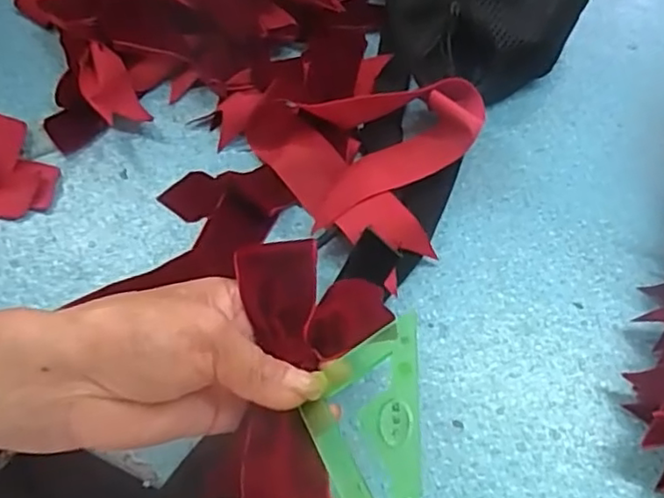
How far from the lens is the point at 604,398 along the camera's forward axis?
1.092 ft

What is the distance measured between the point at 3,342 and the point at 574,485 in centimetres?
26.7

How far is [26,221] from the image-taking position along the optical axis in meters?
0.410

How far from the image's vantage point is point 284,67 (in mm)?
443

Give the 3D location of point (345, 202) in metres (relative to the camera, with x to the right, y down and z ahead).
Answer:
(0.009, -0.028, 0.376)

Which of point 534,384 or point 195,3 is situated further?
point 195,3

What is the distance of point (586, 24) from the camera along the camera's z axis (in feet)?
1.516

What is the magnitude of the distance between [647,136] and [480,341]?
0.628ft

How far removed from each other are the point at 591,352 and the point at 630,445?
0.051 meters

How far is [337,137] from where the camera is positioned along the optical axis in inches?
16.58

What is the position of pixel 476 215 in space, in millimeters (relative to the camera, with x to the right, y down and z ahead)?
(92, -22, 392)

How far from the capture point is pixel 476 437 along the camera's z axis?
1.081ft

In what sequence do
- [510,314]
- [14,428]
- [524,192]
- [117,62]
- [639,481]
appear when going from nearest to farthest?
1. [14,428]
2. [639,481]
3. [510,314]
4. [524,192]
5. [117,62]

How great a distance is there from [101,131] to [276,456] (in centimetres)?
26.4

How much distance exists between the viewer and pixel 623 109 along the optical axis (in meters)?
0.422

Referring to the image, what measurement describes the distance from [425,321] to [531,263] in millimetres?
74

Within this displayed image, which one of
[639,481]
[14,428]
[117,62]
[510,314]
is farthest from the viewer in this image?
[117,62]

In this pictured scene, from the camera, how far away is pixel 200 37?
444 mm

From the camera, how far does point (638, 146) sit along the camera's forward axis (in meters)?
0.407

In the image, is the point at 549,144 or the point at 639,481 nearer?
the point at 639,481

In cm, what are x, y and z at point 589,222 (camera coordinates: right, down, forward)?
(16.1, -1.7, 38.3)

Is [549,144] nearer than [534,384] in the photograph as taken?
No

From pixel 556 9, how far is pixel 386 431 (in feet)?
0.998
